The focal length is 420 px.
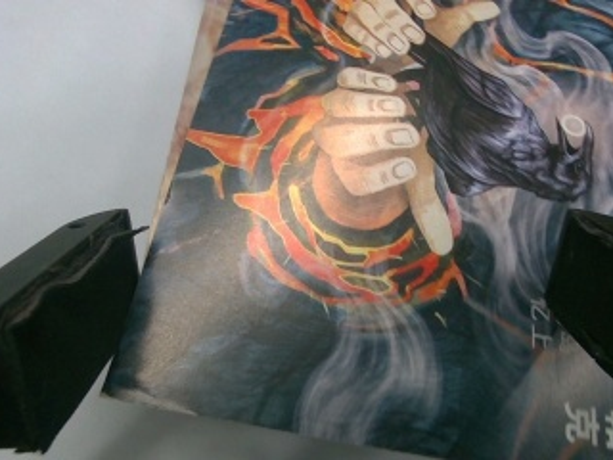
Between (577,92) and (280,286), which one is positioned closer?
(280,286)

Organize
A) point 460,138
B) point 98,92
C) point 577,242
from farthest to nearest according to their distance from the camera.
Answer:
point 98,92
point 460,138
point 577,242

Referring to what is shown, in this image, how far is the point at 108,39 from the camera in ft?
0.49

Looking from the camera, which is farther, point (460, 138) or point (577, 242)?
point (460, 138)

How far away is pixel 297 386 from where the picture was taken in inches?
3.20

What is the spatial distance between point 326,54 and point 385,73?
16mm

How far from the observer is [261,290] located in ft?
0.28

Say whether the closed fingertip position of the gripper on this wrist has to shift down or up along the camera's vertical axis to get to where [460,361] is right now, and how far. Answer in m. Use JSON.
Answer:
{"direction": "down", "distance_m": 0.025}

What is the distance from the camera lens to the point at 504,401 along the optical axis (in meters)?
0.08

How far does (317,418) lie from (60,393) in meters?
0.04

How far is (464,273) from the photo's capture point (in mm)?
90

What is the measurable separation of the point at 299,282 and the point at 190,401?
31 millimetres

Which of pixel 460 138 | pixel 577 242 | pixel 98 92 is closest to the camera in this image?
pixel 577 242

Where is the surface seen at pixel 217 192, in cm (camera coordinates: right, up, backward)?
(-2.0, 0.8, -9.3)

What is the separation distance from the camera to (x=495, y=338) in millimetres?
86

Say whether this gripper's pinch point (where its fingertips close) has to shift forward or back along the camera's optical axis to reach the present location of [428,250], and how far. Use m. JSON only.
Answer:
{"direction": "back", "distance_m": 0.020}

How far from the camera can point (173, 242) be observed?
0.09 m

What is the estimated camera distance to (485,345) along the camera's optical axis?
0.281 feet

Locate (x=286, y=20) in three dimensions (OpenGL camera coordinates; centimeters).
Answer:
(-0.5, 5.6, -11.1)

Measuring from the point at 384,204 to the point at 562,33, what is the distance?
0.08m

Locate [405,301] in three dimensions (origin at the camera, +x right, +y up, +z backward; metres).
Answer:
(0.021, -0.015, -0.088)

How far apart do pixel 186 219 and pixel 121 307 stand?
0.02 m

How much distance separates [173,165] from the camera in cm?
9.6

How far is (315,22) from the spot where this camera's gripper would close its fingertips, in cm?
5.9

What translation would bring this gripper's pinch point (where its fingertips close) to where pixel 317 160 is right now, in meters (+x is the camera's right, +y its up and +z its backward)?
(-0.010, 0.018, 0.015)

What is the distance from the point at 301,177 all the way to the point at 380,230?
22mm

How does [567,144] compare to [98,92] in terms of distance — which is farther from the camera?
[98,92]
